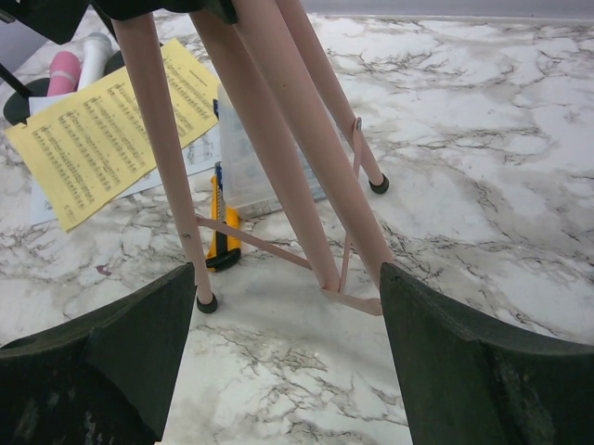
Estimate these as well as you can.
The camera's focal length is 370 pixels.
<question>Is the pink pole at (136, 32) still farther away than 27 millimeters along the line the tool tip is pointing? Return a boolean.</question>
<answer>true</answer>
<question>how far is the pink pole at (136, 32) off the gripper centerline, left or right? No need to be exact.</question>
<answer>left by 50 millimeters</answer>
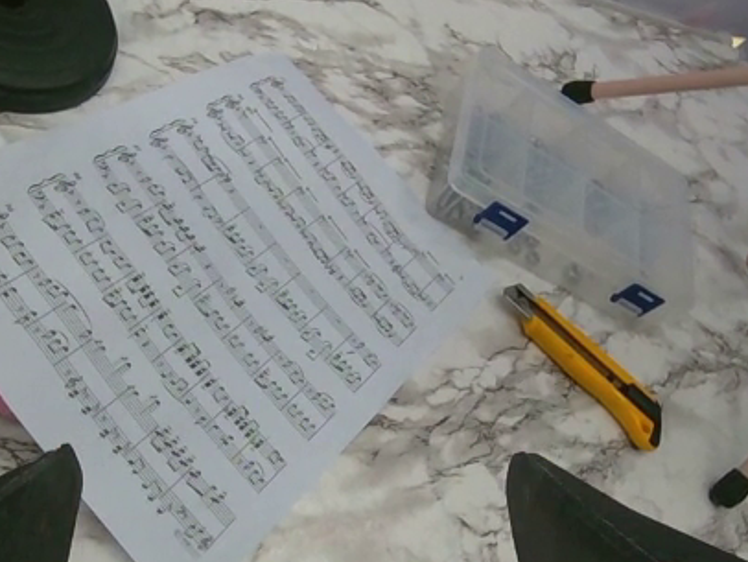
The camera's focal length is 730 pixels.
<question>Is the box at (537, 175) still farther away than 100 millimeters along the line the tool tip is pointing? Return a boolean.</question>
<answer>true</answer>
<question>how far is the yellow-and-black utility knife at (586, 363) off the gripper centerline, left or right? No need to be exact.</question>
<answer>right by 178 millimeters</answer>
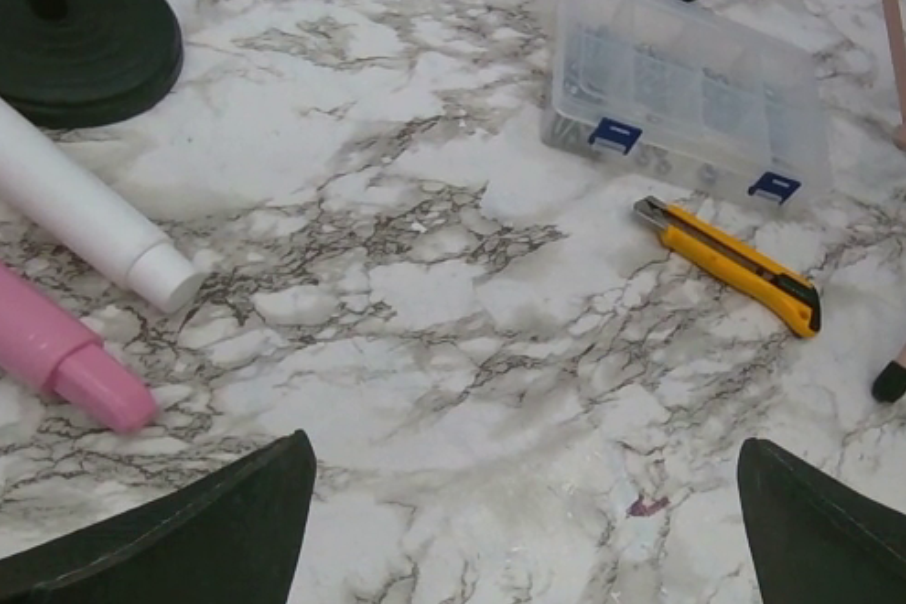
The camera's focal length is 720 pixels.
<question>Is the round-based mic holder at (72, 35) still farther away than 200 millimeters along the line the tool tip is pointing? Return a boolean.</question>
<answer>true</answer>
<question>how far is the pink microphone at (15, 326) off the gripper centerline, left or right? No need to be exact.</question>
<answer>left by 209 millimeters</answer>
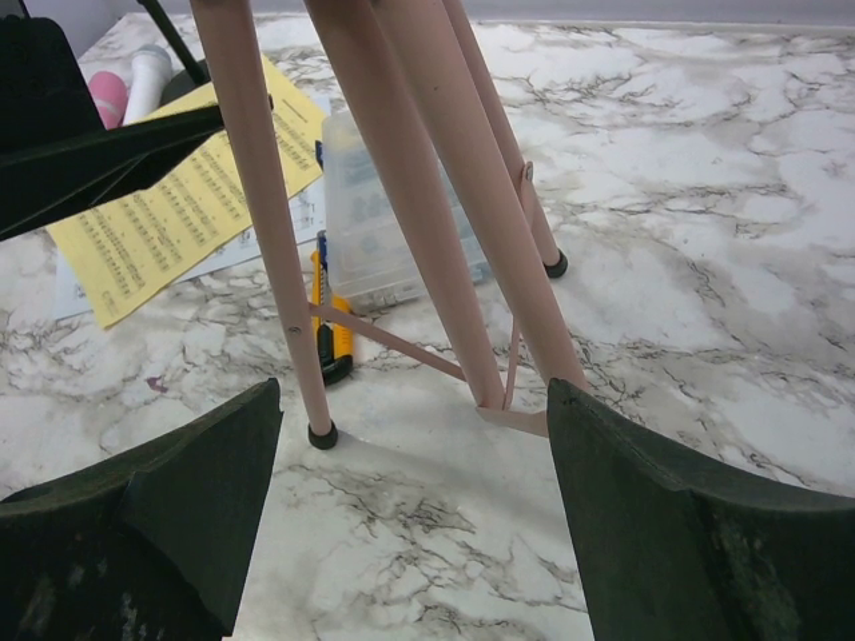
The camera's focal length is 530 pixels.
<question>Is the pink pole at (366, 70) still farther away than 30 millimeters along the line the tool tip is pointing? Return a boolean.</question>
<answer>true</answer>
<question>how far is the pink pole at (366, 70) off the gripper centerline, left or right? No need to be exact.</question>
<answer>left by 10 millimeters</answer>
